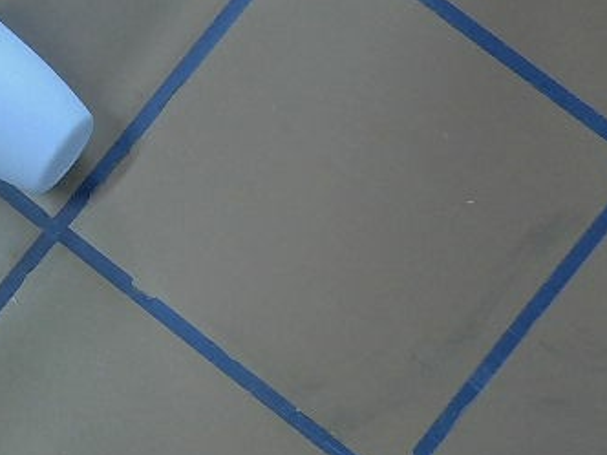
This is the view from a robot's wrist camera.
Q: Range to the point at x=375, y=324? Tell me briefly.
A: The camera is separated from the point at x=375, y=324 by 19.2 inches.
Q: Find the distance between the point at x=375, y=324 and the point at x=426, y=439. Tell me briefly.
A: Between the point at x=375, y=324 and the point at x=426, y=439, the distance is 2.8 inches.
Q: Is it more than 47 inches from the camera to the point at x=293, y=380? (yes/no)
A: no
Q: Estimate depth: the point at x=587, y=331. Tell me briefly.
A: The range from the camera to the point at x=587, y=331 is 19.5 inches.
Q: Quick one: depth of the point at x=481, y=21? Tell me briefly.
A: The point at x=481, y=21 has a depth from the camera of 20.3 inches.
Q: Quick one: depth of the point at x=359, y=6? Tell me briefly.
A: Looking through the camera, the point at x=359, y=6 is about 20.1 inches away.
Q: Please estimate how far the point at x=481, y=21 lies from the point at x=293, y=380. Tell me briefly.
A: Measured in 3D, the distance from the point at x=481, y=21 to the point at x=293, y=380 is 9.3 inches.
Q: Taking depth into account, what's the distance between the point at x=147, y=147 and the point at x=359, y=6? Tell me briefly.
A: The straight-line distance between the point at x=147, y=147 and the point at x=359, y=6 is 5.8 inches.
